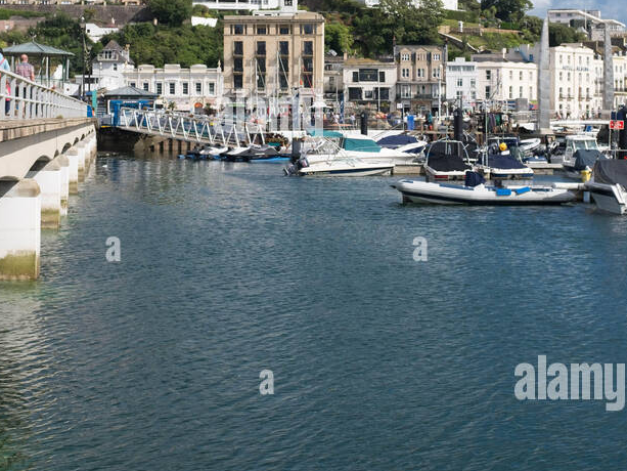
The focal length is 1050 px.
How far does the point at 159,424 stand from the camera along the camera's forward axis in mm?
17403

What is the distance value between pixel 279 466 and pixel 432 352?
8.31 metres

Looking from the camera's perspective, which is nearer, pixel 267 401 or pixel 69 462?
pixel 69 462

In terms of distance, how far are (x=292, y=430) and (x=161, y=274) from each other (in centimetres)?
1610

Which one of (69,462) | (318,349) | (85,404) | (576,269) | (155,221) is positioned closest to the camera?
(69,462)

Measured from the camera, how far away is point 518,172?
68.0 m

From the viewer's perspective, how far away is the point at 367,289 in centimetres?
3150

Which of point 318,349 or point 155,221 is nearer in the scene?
point 318,349

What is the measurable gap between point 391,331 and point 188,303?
5.82 m

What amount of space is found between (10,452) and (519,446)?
7.85m

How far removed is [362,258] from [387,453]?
850 inches

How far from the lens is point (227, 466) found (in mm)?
15572

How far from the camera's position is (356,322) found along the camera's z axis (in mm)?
26589

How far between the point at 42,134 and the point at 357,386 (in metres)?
18.2

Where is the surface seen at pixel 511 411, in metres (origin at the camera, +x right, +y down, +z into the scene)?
(3.50, 3.09, 19.03)

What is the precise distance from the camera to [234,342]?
23753 millimetres

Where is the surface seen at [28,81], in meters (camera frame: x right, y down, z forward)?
(-8.60, -4.63, 31.12)

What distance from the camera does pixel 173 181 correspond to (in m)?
73.0

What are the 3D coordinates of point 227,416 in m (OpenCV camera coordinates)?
(-1.46, 3.05, 18.00)

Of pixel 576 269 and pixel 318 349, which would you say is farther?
pixel 576 269

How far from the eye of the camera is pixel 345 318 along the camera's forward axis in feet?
88.3

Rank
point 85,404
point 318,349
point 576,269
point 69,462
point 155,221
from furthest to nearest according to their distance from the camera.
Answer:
point 155,221 → point 576,269 → point 318,349 → point 85,404 → point 69,462

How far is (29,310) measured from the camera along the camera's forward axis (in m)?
25.8
